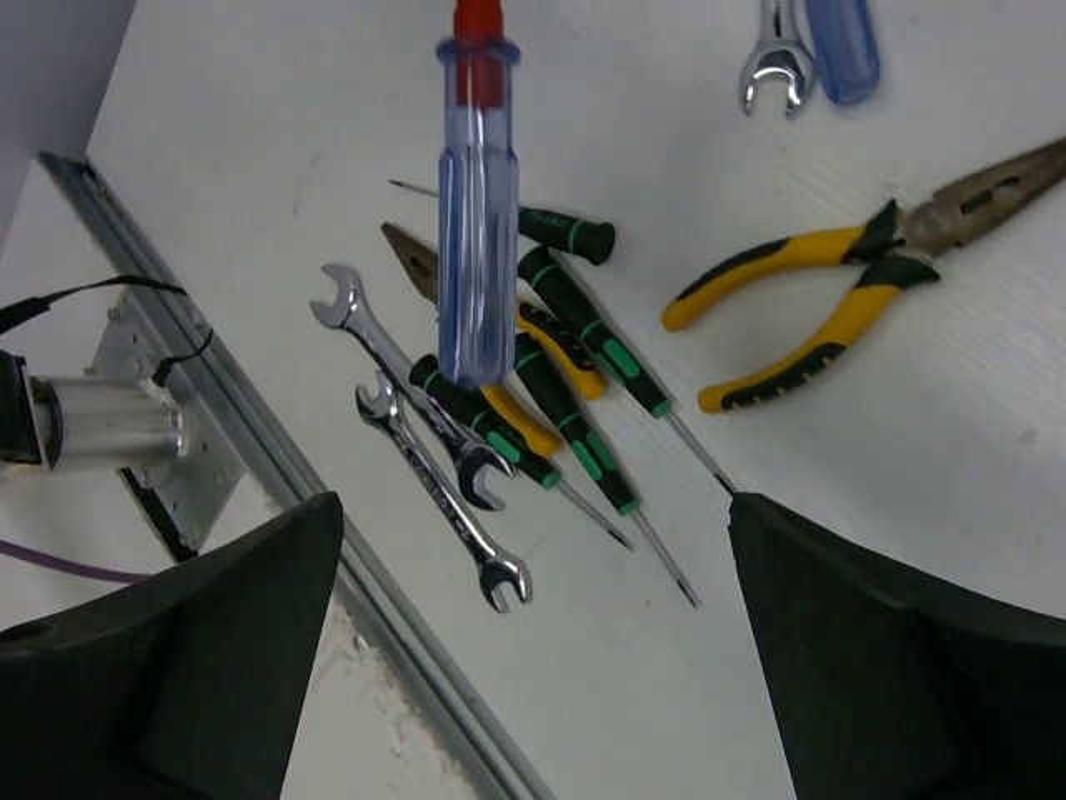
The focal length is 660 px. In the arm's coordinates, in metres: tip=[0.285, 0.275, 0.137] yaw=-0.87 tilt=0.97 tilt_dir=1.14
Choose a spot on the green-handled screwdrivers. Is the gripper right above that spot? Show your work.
Green-handled screwdrivers: pixel (597, 334)
Spot straight below the gripper: (721, 458)
Offset right in the image ≈ -0.052 m
Offset up in the image ≈ 0.055 m
Image right, in the arm's axes = (cos(yaw), sin(yaw)) = (cos(-0.87), sin(-0.87)) = (0.645, -0.764)
Image up, in the arm's axes = (-sin(yaw), cos(yaw)) = (0.764, 0.645)
Move = offset right × image right + offset up × image up = -0.052 × (0.645, -0.764) + 0.055 × (0.764, 0.645) = (0.008, 0.075) m
Goal = tip + move = (0.285, 0.275) + (0.008, 0.075) = (0.293, 0.350) m
Length of the move = √(0.008² + 0.075²) = 0.075 m
Lined up (within 0.02 m)? 0.075 ≥ 0.02, so no
